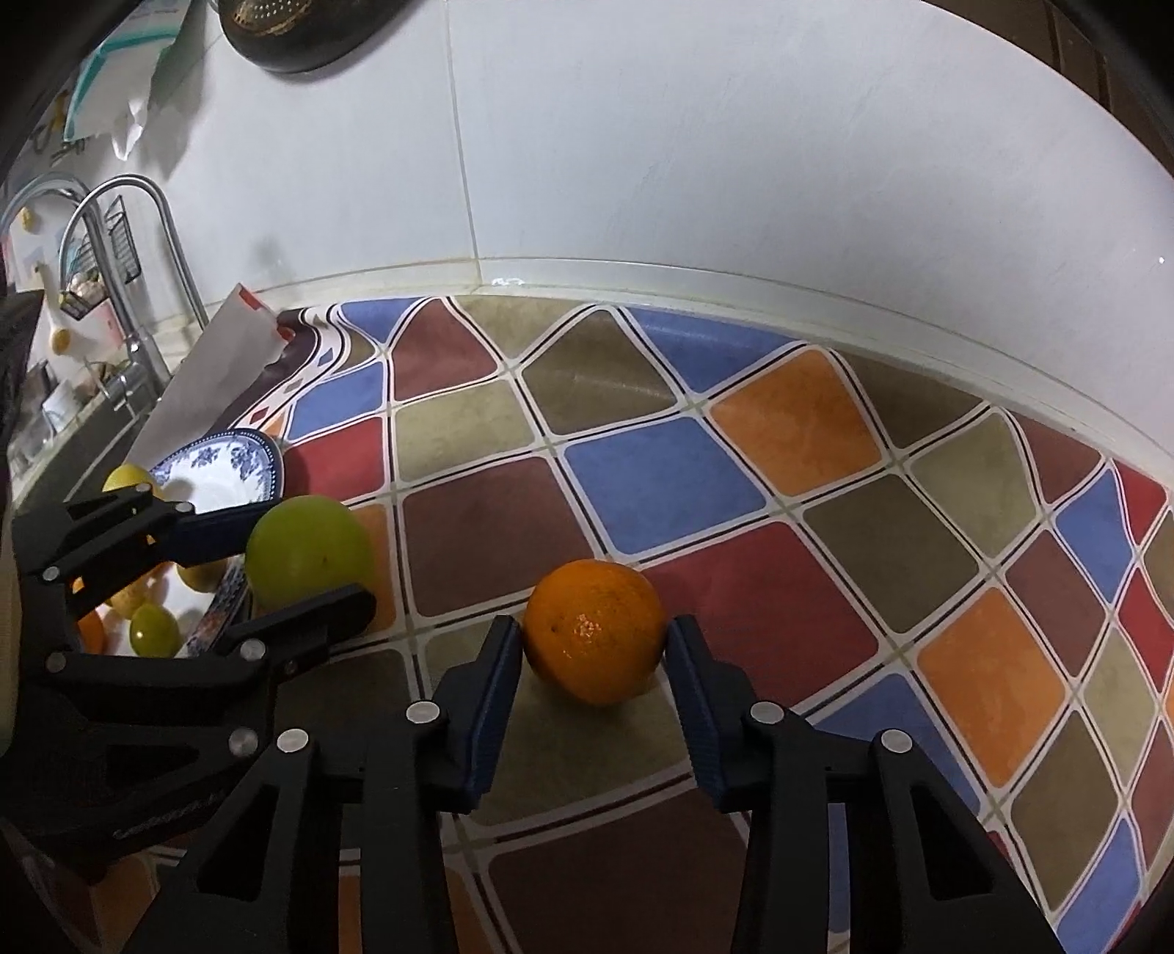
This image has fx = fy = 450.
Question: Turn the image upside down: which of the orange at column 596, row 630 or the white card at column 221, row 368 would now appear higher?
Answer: the orange

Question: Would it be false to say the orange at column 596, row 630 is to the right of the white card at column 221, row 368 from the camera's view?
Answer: no

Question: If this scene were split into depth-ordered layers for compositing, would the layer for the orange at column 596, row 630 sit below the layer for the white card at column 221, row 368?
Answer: no

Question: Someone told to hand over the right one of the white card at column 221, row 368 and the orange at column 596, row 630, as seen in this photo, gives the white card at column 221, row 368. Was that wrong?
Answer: yes

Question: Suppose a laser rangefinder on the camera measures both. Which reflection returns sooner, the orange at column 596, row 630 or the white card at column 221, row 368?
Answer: the orange

